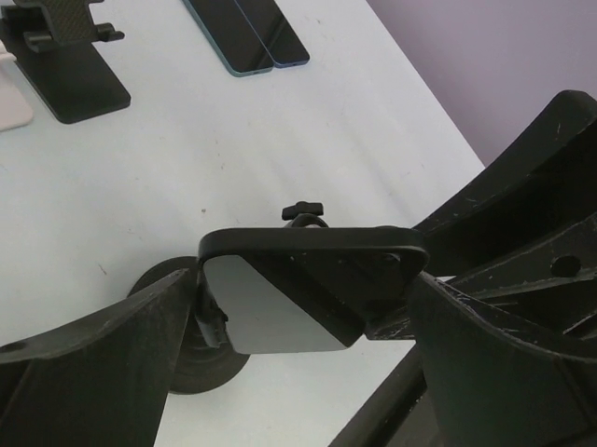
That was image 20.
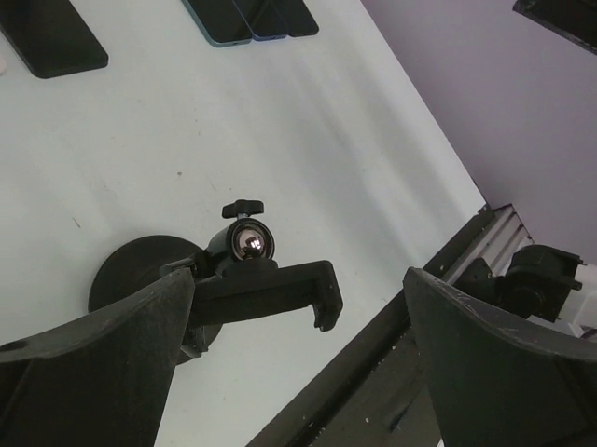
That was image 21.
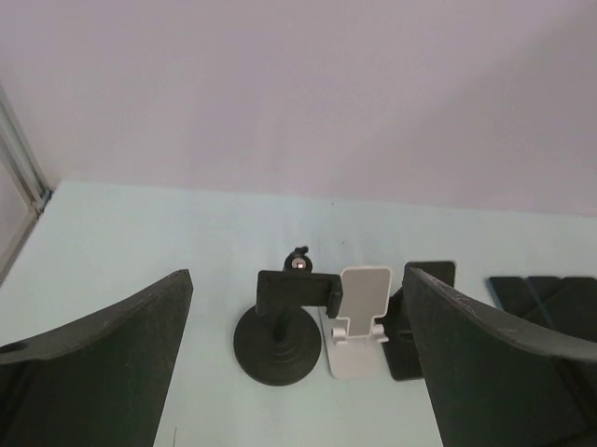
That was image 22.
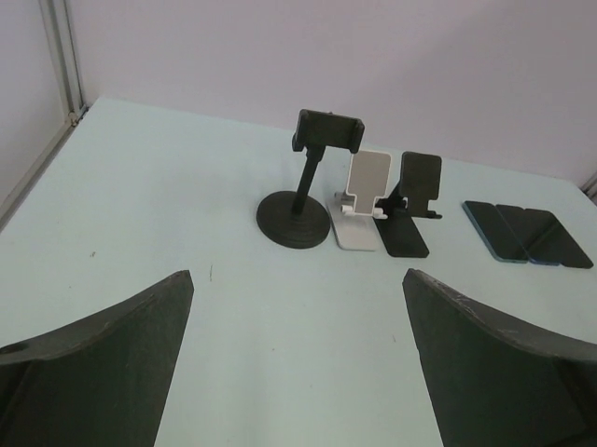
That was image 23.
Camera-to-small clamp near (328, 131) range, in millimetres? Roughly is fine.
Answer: Approximately 411mm.
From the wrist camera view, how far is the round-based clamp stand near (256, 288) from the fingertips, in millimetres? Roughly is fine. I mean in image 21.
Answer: Approximately 23mm.
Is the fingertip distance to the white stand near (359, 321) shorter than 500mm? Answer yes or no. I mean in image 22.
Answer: yes
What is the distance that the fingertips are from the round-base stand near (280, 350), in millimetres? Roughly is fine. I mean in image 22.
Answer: approx 322mm
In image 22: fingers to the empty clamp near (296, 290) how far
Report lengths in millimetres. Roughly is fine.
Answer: The empty clamp near (296, 290) is 172mm away.
